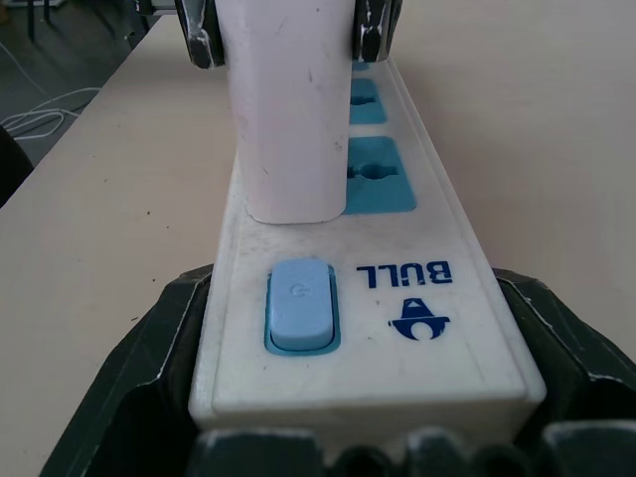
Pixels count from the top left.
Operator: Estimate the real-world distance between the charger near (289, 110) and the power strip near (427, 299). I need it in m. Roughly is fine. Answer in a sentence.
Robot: A straight line from the charger near (289, 110) to the power strip near (427, 299) would be 0.04 metres long.
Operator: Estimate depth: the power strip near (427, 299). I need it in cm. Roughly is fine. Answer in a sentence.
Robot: Measured from the camera, the power strip near (427, 299) is 7 centimetres away.
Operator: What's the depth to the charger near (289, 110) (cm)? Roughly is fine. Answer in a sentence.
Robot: The distance from the camera to the charger near (289, 110) is 8 centimetres.
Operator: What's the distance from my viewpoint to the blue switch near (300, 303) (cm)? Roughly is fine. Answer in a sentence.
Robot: From where the picture was taken, the blue switch near (300, 303) is about 7 centimetres away.
